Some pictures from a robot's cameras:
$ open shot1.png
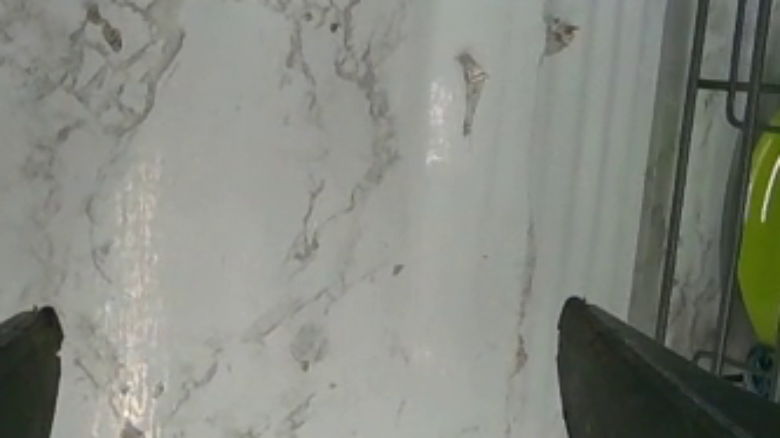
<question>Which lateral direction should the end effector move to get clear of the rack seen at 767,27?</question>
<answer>Left.</answer>
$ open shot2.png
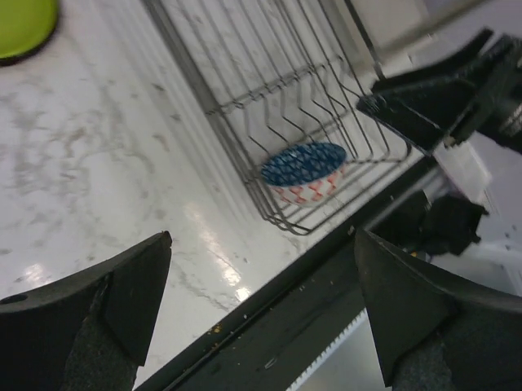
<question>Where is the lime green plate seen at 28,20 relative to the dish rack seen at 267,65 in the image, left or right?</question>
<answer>Left.</answer>
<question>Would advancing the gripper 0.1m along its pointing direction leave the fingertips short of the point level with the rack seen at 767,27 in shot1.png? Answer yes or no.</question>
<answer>Yes.</answer>
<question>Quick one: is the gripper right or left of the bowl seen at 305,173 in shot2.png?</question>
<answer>Left.</answer>
